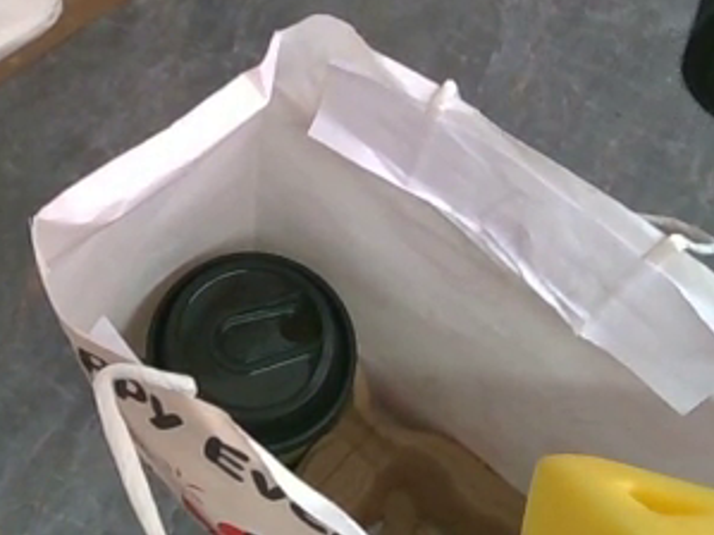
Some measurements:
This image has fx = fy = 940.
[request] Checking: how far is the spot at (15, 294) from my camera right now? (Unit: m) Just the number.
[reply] 0.523
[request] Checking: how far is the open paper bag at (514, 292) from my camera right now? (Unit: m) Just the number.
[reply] 0.342
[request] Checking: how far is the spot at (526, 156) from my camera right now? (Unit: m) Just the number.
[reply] 0.300
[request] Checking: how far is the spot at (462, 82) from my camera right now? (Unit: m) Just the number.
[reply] 0.629
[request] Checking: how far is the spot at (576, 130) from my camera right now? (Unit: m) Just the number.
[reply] 0.624
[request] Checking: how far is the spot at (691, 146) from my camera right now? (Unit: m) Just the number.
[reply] 0.629
